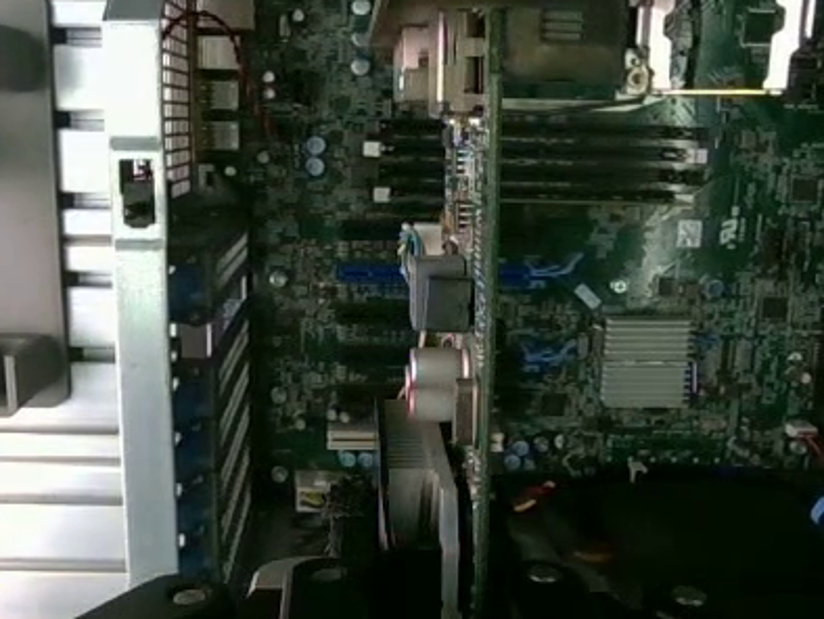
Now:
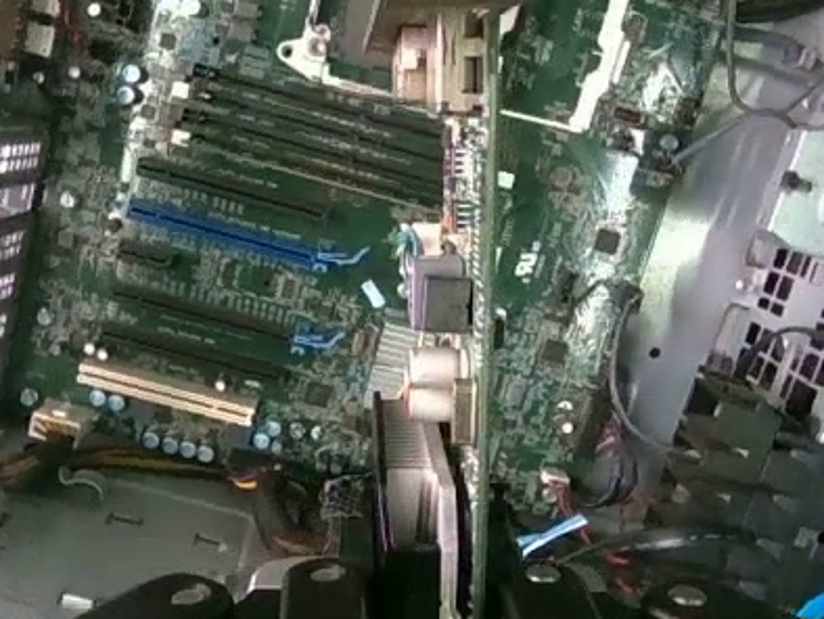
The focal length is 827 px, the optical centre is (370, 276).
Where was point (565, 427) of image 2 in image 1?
[803, 378]
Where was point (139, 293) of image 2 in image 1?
[363, 351]
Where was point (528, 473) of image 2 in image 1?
[772, 431]
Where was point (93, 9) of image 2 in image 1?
[267, 94]
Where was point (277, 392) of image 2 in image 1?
[514, 412]
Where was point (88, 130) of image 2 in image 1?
[282, 208]
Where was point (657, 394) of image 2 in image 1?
out of view
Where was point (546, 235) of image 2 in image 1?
[742, 197]
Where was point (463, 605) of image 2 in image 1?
on the gripper
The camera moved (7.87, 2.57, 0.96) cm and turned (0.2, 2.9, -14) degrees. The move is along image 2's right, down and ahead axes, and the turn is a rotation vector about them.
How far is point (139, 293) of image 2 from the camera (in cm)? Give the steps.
Same point in image 1: (363, 351)
Lens distortion: small
Without the rotation = (363, 351) rotated by (-0.2, -2.9, 14) degrees = (303, 345)
Parallax in x = 303 − 139 = 164 px
Pixels from centre = 303 − 370 = -67 px
Depth = (focal length × move right − pixels from centre × move ahead) ÷ parallax = (827 × 7.87 − (-67) × 0.96) ÷ 164 = (6508.49 − (-64.32)) ÷ 164 = 6572.81 ÷ 164 = 40.1 cm
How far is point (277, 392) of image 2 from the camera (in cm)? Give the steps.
Same point in image 1: (514, 412)
Lens distortion: small
Without the rotation = (514, 412) rotated by (-0.2, -2.9, 14) degrees = (435, 440)
Parallax in x = 435 − 277 = 158 px
Pixels from centre = 435 − 370 = 65 px
Depth = (focal length × move right − pixels from centre × move ahead) ÷ parallax = (827 × 7.87 − 65 × 0.96) ÷ 158 = (6508.49 − 62.4) ÷ 158 = 6446.09 ÷ 158 = 40.8 cm
